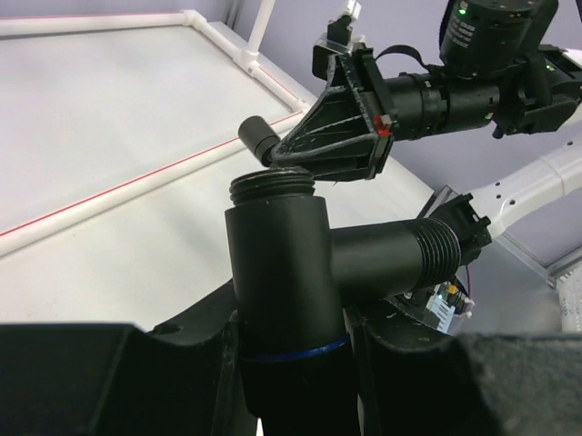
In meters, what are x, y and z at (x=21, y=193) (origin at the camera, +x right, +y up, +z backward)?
(-0.333, 0.030, -0.426)

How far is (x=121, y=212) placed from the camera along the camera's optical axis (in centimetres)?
46.3

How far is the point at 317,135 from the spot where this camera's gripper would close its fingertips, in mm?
165

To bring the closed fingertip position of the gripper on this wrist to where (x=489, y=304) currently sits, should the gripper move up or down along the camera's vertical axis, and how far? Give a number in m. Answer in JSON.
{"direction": "down", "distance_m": 0.137}

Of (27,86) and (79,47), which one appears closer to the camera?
(27,86)

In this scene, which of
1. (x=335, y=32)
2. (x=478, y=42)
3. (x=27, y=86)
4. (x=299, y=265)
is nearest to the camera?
(x=299, y=265)

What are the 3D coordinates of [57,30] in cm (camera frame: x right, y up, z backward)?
(-43.1, 34.1, -63.6)

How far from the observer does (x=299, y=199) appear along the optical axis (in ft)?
0.26

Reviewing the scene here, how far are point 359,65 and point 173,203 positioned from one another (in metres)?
0.32

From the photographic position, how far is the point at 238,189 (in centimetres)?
8.2

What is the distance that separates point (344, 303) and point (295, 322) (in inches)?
0.68

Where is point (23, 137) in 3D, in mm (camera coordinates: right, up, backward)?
(-370, 110, -476)

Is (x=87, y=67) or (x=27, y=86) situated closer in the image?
(x=27, y=86)

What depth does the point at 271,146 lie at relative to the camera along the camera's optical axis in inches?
11.34

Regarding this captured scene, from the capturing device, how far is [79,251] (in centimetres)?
40.9

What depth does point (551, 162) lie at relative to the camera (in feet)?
1.60

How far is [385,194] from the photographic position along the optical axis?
73.4 cm

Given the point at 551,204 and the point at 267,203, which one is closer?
the point at 267,203

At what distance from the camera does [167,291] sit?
0.42 m

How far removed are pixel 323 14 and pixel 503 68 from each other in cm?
66.7

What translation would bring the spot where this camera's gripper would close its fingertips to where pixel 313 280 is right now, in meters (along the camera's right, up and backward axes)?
(0.003, 0.006, 0.074)

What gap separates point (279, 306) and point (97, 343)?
43 mm

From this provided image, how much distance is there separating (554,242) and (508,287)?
17.3cm

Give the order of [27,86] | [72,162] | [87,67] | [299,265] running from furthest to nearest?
[87,67]
[27,86]
[72,162]
[299,265]

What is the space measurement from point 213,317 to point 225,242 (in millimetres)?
429

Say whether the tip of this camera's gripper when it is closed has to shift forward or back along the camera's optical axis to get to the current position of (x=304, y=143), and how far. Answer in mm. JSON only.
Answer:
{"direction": "forward", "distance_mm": 137}

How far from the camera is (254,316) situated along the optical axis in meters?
0.08
